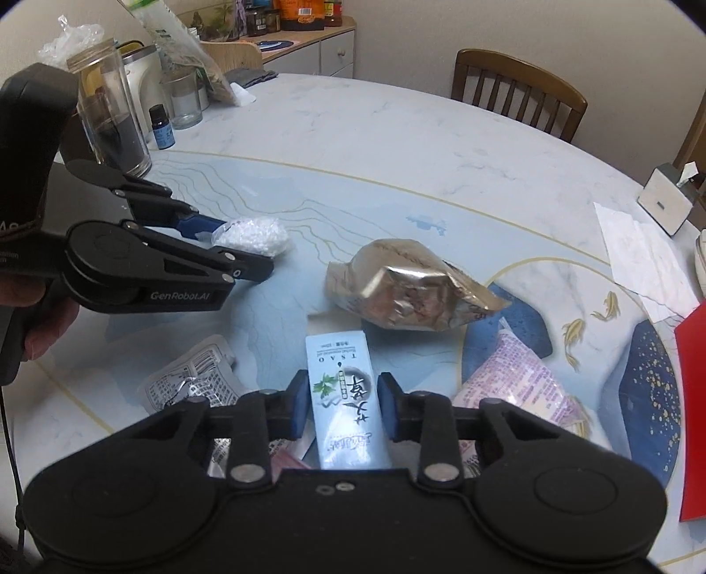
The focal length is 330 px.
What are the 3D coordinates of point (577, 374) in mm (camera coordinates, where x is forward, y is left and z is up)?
(195, -170, -53)

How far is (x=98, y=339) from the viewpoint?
198 mm

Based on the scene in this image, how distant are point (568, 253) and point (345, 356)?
256mm

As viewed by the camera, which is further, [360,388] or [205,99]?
[205,99]

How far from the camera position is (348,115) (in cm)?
39.6

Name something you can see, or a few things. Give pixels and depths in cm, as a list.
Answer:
- small blue bottle [161,128]: 33.0 cm
- printed sachet [190,384]: 17.8 cm
- light blue box [342,375]: 14.1 cm

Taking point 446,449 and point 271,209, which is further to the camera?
point 271,209

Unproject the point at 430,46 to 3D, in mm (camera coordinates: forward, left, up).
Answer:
(829, -281, 857)

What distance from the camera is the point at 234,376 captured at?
0.611 feet

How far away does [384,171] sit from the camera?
1.042 feet

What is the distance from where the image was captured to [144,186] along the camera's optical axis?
0.585 feet

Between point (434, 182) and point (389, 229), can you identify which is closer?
point (389, 229)

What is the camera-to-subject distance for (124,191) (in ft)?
0.515

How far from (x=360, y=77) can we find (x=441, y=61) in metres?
0.306

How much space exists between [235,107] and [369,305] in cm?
42.8

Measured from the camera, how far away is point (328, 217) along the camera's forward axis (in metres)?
0.273

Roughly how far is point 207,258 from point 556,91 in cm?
111.5

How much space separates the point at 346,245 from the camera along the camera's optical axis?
0.255 meters
